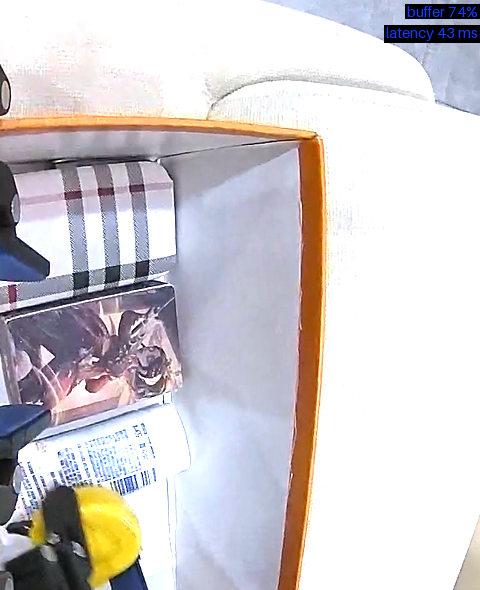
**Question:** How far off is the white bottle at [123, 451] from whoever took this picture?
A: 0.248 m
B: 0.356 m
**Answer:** A: 0.248 m

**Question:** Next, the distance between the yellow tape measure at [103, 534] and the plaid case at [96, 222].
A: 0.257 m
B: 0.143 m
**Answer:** B: 0.143 m

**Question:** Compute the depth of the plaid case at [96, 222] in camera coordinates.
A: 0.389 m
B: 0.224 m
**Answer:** B: 0.224 m

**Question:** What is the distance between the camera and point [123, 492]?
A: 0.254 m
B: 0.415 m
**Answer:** A: 0.254 m

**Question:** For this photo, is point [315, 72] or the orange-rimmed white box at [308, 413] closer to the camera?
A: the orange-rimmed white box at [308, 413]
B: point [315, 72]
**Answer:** A: the orange-rimmed white box at [308, 413]

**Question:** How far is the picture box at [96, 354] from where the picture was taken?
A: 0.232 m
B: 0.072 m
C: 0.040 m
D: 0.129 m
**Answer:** A: 0.232 m

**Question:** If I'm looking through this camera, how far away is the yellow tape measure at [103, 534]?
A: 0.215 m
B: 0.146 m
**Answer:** A: 0.215 m

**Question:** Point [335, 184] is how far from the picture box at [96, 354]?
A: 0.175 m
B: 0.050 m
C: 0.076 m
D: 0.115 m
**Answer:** A: 0.175 m

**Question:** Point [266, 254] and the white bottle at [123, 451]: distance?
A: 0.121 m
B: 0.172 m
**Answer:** A: 0.121 m

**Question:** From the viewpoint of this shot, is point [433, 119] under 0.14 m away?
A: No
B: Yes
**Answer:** A: No

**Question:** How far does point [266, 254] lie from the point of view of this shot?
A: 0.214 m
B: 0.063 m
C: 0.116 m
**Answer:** A: 0.214 m

